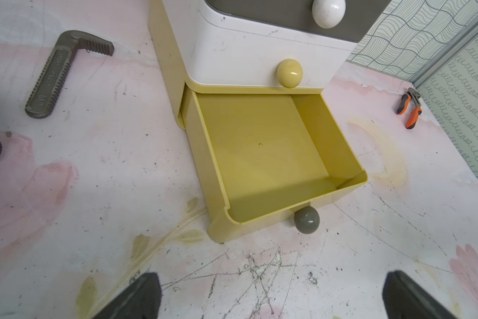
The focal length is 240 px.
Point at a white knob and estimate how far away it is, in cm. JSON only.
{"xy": [329, 0], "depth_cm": 19.9}
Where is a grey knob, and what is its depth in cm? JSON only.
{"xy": [306, 217], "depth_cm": 25.6}
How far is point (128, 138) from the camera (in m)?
0.255
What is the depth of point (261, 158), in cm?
31.7
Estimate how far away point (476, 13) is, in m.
0.648
